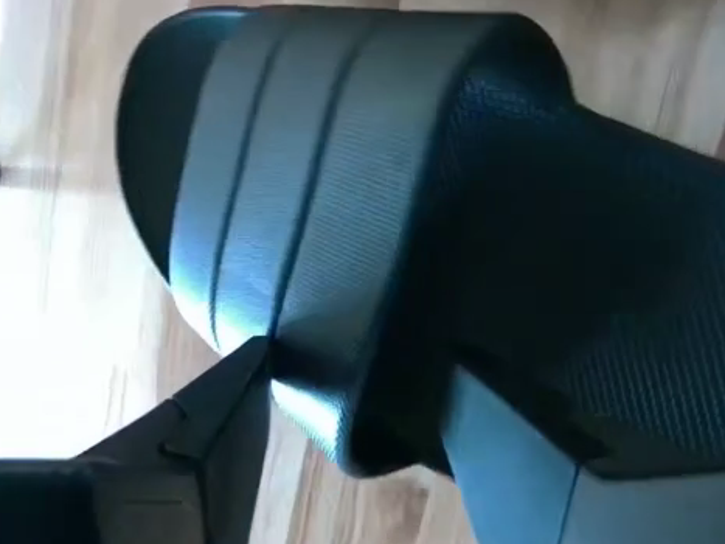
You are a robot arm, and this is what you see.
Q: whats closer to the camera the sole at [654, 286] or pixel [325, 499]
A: the sole at [654, 286]
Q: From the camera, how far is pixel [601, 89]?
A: 13 centimetres
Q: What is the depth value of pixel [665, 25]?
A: 13 centimetres
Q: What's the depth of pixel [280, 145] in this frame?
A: 10 centimetres
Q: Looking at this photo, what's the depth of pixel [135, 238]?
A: 20 centimetres
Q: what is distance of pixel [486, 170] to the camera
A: 10 centimetres
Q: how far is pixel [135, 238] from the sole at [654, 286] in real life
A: 18 centimetres
